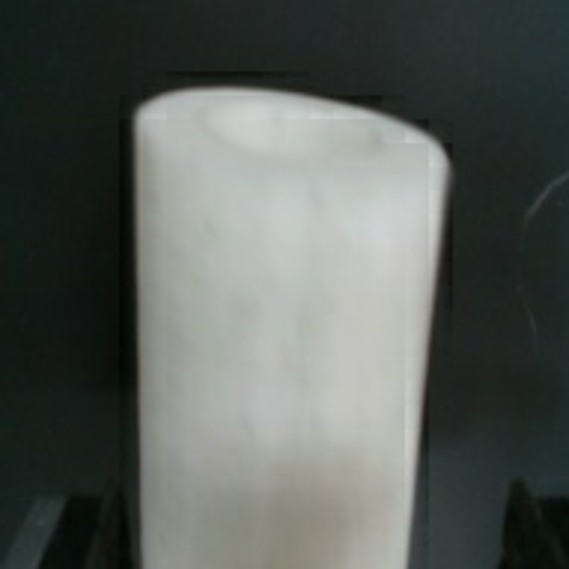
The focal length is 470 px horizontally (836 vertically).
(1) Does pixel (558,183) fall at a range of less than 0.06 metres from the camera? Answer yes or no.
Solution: no
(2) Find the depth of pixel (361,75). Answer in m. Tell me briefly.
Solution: About 0.097 metres from the camera.
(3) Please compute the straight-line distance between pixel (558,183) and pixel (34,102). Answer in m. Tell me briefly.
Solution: Straight line: 0.110 metres.
